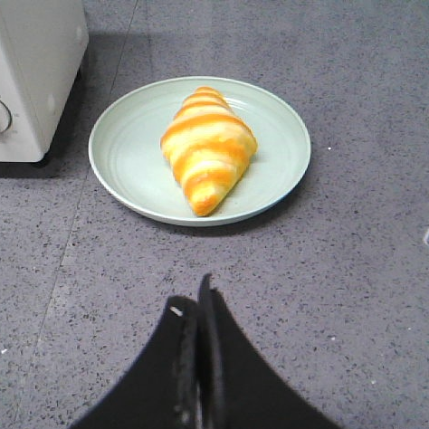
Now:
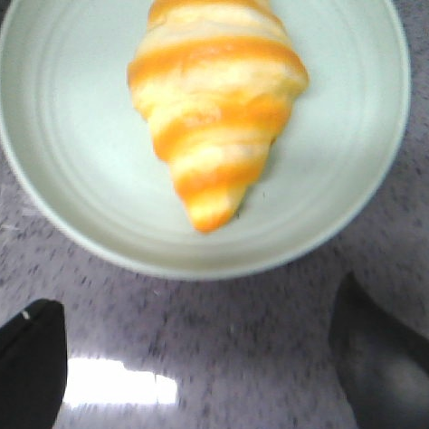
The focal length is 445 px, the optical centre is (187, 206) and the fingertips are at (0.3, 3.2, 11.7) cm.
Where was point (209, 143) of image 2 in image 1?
[203, 160]
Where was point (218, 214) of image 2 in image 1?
[208, 196]
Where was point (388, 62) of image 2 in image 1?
[301, 143]
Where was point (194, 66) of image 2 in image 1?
[196, 125]
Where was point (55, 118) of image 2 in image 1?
[116, 168]
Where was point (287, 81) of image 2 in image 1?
[244, 135]
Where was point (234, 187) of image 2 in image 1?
[217, 183]
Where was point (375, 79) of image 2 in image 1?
[294, 149]
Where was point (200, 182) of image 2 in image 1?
[198, 178]
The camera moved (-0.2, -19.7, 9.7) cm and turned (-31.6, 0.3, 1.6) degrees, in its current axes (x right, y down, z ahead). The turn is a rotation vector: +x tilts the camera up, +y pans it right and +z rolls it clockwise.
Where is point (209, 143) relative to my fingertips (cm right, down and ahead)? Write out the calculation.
Match in image 1: (203, 160)
Lens distortion: small
Without the rotation = (203, 160) rotated by (31.6, -0.3, -1.6) degrees = (199, -136)
Shift in y = -136 − 143 = -279 px
Pixels from centre = -136 − 206 = -342 px
Depth = (focal length × move down − pixels from centre × move ahead) ÷ shift = (445 × (-19.7) − (-342) × 9.7) ÷ (-279) = (-8766.5 − (-3317.4)) ÷ (-279) = -5449.1 ÷ (-279) = 19.5 cm
Right of the camera = (x − centre x) × depth ÷ focal length = (209 − 187) × 19.5 ÷ 445 = 1.0 cm
Down from the camera = (y − centre y) × depth ÷ focal length = (143 − 206) × 19.5 ÷ 445 = -2.8 cm
From the fingertips = (right, down, depth) − fingertips = (1.0, -2.8, 19.5) − (0.3, 3.2, 11.7) = (0.7, -6.0, 7.8) cm
Would the fingertips close on that exact spot? no
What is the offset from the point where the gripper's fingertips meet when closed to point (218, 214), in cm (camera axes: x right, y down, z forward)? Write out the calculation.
Match in image 1: (208, 196)
Lens distortion: small
Without the rotation = (208, 196) rotated by (31.6, -0.3, -1.6) degrees = (205, -82)
Shift in y = -82 − 214 = -296 px
Pixels from centre = -82 − 206 = -288 px
Depth = (focal length × move down − pixels from centre × move ahead) ÷ shift = (445 × (-19.7) − (-288) × 9.7) ÷ (-296) = (-8766.5 − (-2793.6)) ÷ (-296) = -5972.9 ÷ (-296) = 20.2 cm
Right of the camera = (x − centre x) × depth ÷ focal length = (218 − 187) × 20.2 ÷ 445 = 1.4 cm
Down from the camera = (y − centre y) × depth ÷ focal length = (214 − 206) × 20.2 ÷ 445 = 0.4 cm
From the fingertips = (right, down, depth) − fingertips = (1.4, 0.4, 20.2) − (0.3, 3.2, 11.7) = (1.1, -2.8, 8.5) cm
Would the fingertips close on that exact spot? no
